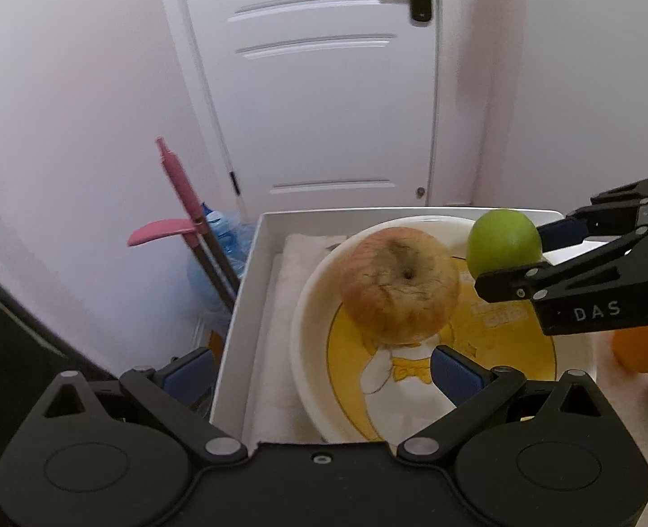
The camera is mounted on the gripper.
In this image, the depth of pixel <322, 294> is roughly 22 cm.
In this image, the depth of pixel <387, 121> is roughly 105 cm.
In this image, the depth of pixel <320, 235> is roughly 28 cm.
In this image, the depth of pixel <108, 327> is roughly 62 cm.
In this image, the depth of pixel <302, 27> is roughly 82 cm.
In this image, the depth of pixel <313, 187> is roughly 128 cm.
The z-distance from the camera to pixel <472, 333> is 21 cm.
